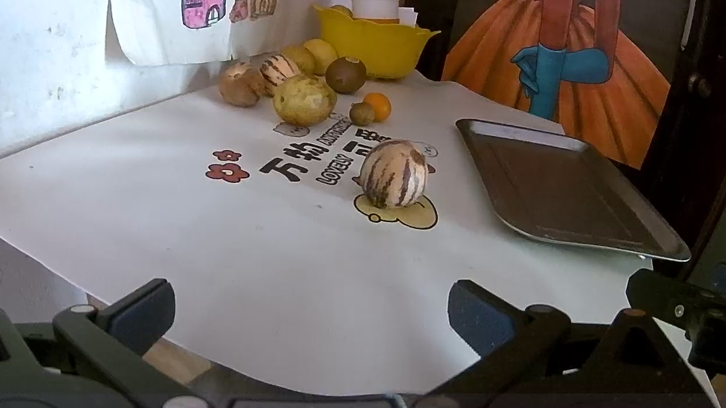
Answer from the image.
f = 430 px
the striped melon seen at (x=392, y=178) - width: 4.6 cm
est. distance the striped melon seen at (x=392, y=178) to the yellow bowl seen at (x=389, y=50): 42.6 cm
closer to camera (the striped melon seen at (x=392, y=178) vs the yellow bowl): the striped melon
